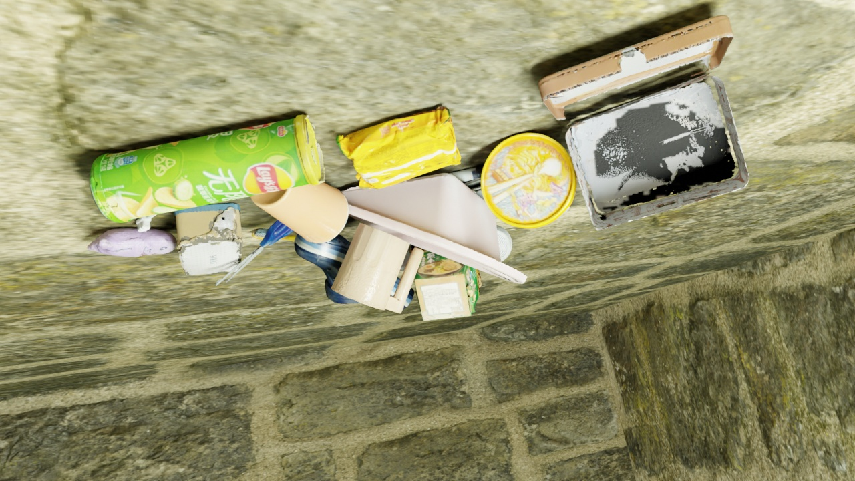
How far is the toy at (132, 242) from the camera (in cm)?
82.7
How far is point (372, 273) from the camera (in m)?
0.851
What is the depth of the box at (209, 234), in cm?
87.3
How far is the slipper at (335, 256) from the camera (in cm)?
98.1
